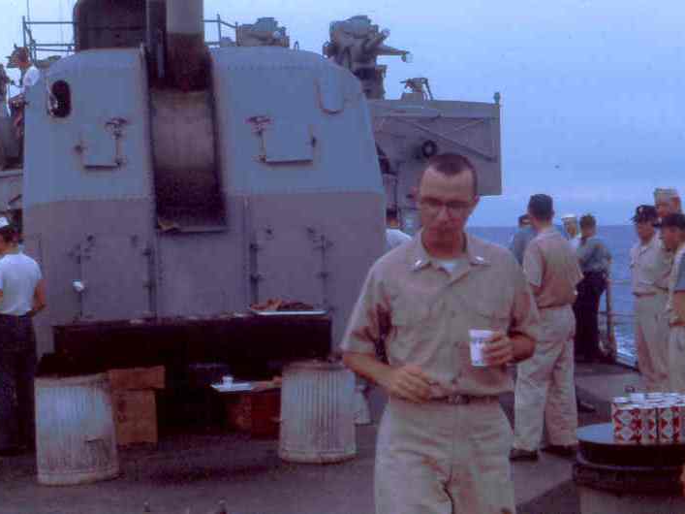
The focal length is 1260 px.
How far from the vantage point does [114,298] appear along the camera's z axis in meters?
9.89

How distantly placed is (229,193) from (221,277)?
2.24 ft

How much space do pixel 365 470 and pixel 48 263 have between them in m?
3.24

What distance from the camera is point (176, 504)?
756cm

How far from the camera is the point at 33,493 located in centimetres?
809

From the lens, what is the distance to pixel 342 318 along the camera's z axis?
10.3 metres

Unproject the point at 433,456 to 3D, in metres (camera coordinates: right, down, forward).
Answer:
(0.28, 0.62, 3.91)

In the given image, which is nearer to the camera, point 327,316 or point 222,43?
point 327,316

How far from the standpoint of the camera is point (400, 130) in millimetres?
21645

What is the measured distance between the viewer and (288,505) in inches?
293

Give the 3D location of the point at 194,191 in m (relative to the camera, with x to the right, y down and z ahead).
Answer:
(-1.21, -0.53, 10.34)

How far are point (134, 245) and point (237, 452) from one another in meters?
1.86

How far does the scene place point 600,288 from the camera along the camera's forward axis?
15.0 m

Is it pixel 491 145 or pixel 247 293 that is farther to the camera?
pixel 491 145

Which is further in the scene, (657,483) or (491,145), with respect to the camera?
(491,145)

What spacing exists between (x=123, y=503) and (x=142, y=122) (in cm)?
365

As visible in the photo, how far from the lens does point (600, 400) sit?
11.7 m

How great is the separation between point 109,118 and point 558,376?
13.6ft

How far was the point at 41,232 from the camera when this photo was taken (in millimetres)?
10087

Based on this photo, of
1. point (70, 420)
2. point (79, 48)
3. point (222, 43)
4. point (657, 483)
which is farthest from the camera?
point (222, 43)

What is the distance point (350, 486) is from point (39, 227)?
12.2 feet

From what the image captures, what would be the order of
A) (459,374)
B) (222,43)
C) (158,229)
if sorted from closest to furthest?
(459,374)
(158,229)
(222,43)

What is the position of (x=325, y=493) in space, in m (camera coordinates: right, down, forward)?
(-0.11, 1.45, 7.76)
